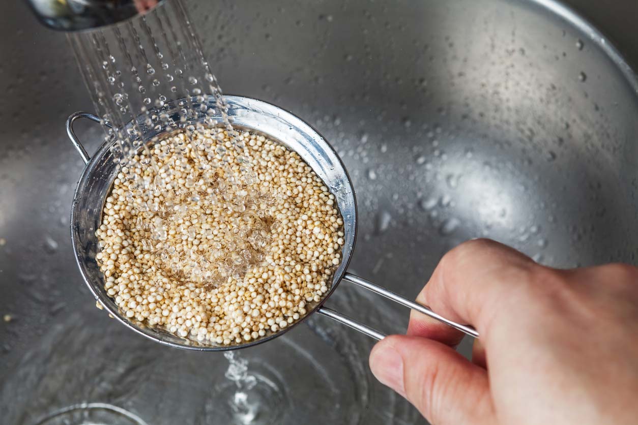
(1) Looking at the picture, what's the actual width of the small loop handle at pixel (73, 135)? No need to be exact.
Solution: 15 mm
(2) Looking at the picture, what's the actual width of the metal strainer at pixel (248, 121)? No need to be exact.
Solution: 73 mm
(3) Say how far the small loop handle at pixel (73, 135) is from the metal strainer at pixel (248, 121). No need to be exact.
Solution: 53 mm
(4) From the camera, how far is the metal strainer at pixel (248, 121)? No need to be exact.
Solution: 262 mm
